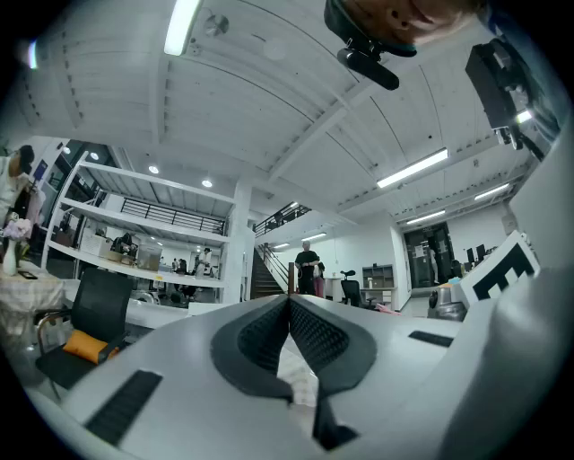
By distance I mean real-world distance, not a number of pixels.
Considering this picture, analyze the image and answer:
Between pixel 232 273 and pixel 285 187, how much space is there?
5.765 ft

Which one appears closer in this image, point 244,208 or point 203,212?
point 203,212

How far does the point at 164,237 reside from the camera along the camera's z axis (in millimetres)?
1292

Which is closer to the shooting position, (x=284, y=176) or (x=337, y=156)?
(x=337, y=156)

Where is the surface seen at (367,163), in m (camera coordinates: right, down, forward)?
(1.369, -1.145, 1.947)

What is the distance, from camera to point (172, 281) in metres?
0.861

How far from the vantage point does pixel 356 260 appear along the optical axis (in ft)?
12.486

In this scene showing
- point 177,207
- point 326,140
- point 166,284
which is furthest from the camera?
point 166,284

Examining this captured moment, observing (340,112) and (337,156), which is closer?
(340,112)

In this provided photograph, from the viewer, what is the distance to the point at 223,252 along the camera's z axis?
1403 millimetres

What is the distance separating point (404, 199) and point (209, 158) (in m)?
4.387

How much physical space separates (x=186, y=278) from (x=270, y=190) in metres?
1.969

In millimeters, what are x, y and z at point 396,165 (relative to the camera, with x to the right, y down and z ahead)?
(1959, -1152, 1864)

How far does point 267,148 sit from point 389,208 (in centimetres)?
368.3

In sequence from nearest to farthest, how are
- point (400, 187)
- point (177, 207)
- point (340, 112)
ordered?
point (340, 112) → point (177, 207) → point (400, 187)

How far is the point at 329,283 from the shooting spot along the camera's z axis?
422.9cm

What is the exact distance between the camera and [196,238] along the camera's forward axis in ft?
4.217

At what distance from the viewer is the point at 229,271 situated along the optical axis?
3.784 ft

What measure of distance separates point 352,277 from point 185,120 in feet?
16.598

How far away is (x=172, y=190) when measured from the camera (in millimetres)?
1115

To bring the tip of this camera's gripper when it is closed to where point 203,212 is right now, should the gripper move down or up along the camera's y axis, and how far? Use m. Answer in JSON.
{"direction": "up", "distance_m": 0.293}

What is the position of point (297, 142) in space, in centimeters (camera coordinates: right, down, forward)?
(15.1, -121.2, 165.7)

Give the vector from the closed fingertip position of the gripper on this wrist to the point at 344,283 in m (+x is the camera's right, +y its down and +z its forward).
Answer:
(1.216, 1.052, 2.481)

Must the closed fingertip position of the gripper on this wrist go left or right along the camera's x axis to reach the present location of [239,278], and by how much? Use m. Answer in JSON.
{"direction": "left", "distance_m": 0.583}

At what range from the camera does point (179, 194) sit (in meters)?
1.187

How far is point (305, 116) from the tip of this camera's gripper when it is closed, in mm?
1920

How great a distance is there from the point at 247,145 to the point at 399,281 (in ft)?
15.048
